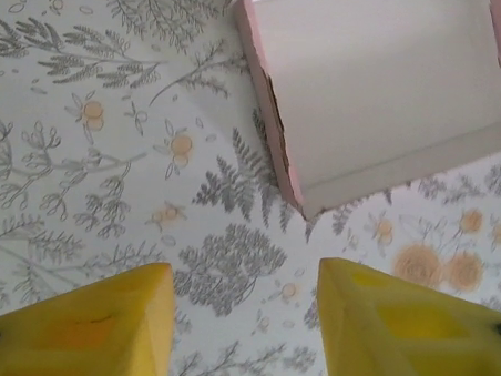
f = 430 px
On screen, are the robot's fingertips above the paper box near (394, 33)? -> No.
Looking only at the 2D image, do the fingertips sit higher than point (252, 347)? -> Yes.
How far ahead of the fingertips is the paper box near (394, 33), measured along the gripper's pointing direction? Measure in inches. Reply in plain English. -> About 9.4 in, forward only.
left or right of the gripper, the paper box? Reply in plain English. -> Hmm, right.
